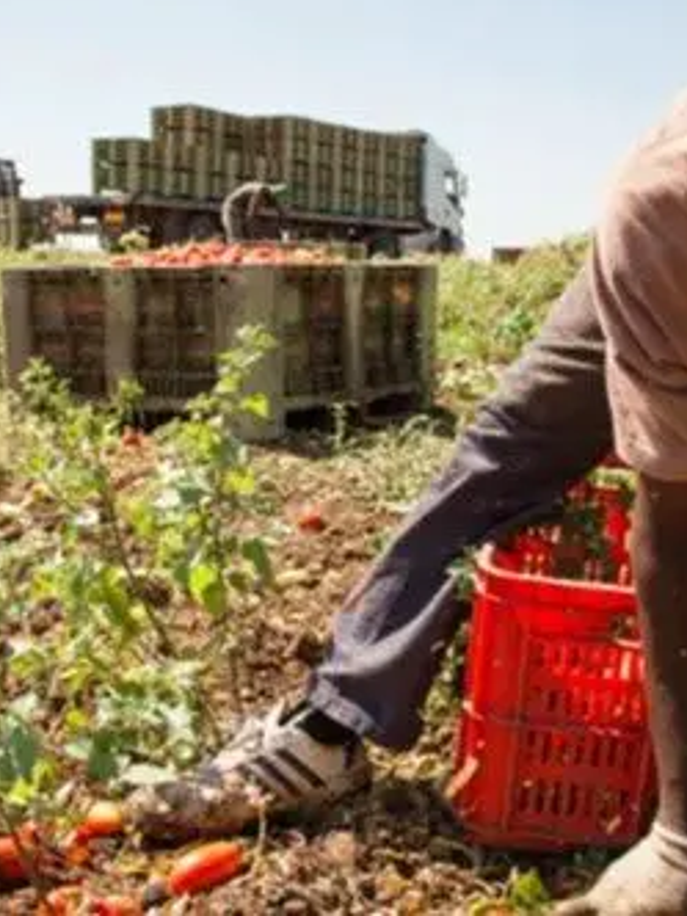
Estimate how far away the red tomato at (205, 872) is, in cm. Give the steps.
Opposite edges: (165, 885), (246, 851)
True size ≈ 14.4 cm
Size in pixels = √((246 - 165)² + (885 - 851)²) = 88 px
Focal length ≈ 1430 px
Distance from the camera = focal length · true size / size in pixels = 1430 · 14.4 / 88 = 234.0 cm
